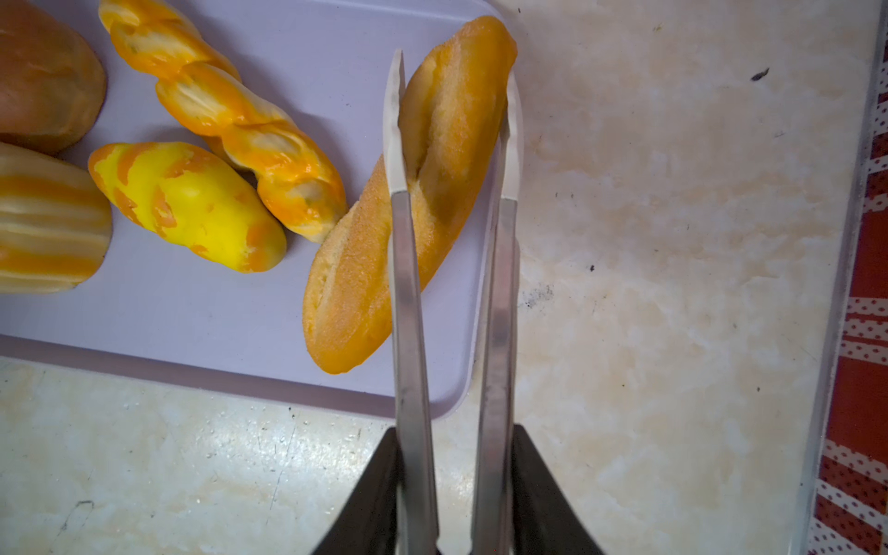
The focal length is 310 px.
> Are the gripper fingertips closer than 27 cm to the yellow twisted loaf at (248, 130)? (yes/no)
yes
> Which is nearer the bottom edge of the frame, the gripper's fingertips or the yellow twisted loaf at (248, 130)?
the gripper's fingertips
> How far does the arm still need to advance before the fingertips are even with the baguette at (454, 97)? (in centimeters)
10.2 cm
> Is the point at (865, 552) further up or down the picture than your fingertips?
down
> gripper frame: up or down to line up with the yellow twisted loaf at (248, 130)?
up
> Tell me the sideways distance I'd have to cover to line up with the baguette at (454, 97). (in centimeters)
right by 0.4 cm
